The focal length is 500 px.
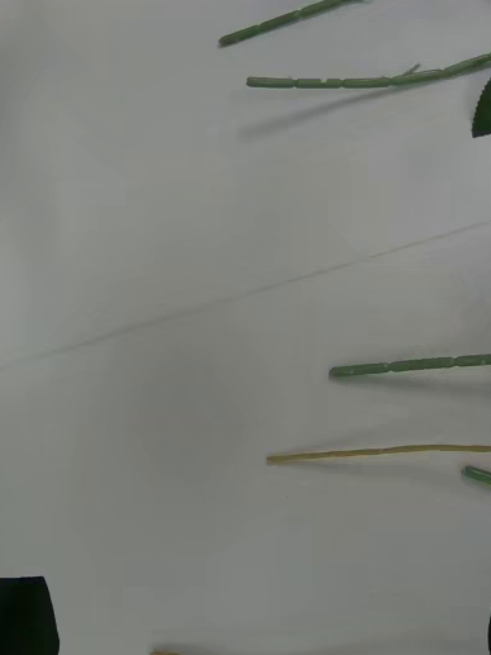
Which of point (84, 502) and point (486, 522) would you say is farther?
point (84, 502)

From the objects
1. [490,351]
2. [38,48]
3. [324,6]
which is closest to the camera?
[490,351]

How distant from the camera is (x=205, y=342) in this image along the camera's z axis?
0.291 m

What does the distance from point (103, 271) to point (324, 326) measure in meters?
0.150

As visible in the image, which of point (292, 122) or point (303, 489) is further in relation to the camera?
point (292, 122)

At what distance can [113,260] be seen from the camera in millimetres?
329

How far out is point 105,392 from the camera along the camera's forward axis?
29.4cm

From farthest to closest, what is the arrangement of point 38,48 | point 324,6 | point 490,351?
1. point 38,48
2. point 324,6
3. point 490,351

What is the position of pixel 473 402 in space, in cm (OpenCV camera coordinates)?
(11.5, 3.8, 24.5)

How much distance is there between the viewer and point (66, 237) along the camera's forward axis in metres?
0.346

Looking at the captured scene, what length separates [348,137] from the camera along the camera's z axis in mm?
324

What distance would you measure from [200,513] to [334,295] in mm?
139

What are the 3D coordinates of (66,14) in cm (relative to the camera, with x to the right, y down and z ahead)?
(-15.5, -27.1, 44.1)

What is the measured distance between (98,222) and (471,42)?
0.914ft

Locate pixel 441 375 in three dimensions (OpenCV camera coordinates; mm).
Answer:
(101, 25, 253)

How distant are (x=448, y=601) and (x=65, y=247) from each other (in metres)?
0.305

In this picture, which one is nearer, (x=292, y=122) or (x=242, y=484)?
(x=242, y=484)

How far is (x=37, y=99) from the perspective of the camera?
407 mm

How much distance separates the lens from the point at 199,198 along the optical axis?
33.3cm

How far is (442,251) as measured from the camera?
0.916 feet

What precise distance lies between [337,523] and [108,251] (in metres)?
0.220

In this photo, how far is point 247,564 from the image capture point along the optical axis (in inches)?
9.45

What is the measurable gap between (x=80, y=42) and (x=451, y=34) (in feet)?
0.959
